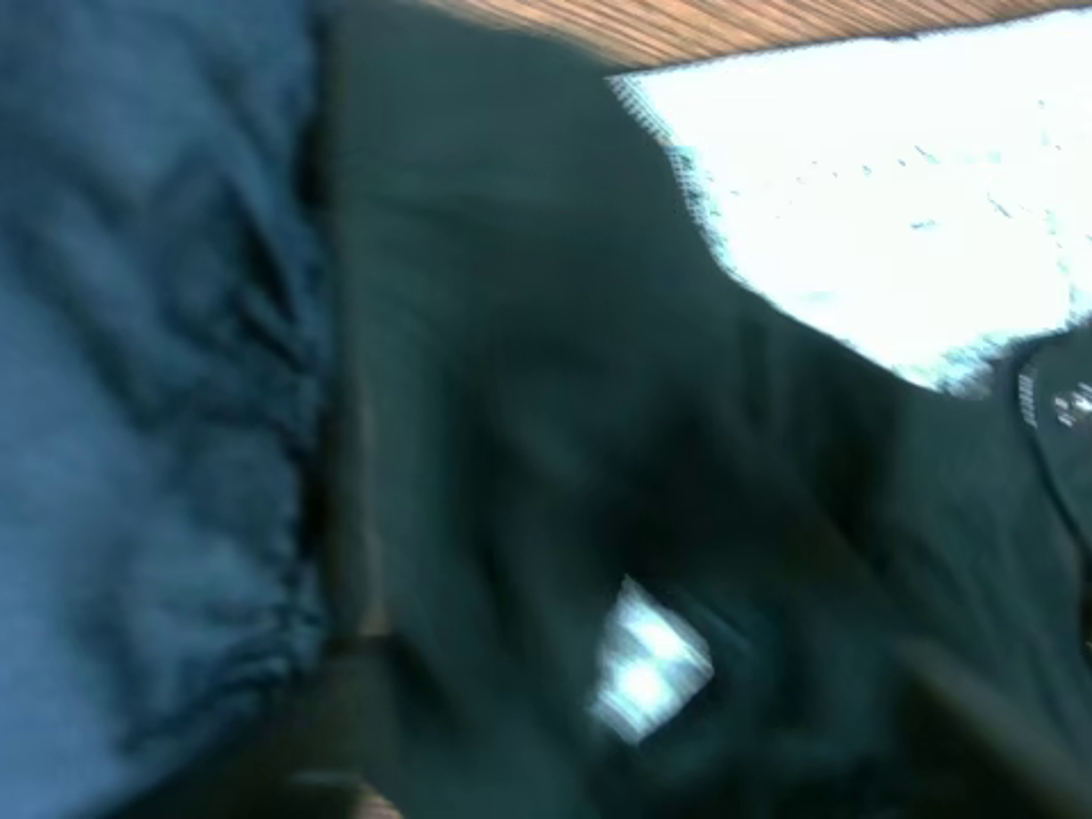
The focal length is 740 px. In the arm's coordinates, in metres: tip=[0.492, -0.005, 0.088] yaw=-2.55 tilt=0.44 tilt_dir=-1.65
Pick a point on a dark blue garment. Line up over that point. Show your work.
Dark blue garment: at (119, 326)
Going straight down, the gripper lands at: (537, 519)
Offset right in the image ≈ -0.071 m
Offset up in the image ≈ 0.044 m
Image right, in the arm's axes = (cos(yaw), sin(yaw)) = (cos(-2.55), sin(-2.55)) = (-0.830, -0.558)
Image up, in the arm's axes = (-sin(yaw), cos(yaw)) = (0.558, -0.830)
Move = offset right × image right + offset up × image up = -0.071 × (-0.830, -0.558) + 0.044 × (0.558, -0.830) = (0.083, 0.003) m
Goal = tip + move = (0.492, -0.005) + (0.083, 0.003) = (0.575, -0.002) m
Distance to move = √(0.083² + 0.003²) = 0.083 m
Lined up before moving (within 0.02 m)? 0.083 ≥ 0.02, so no
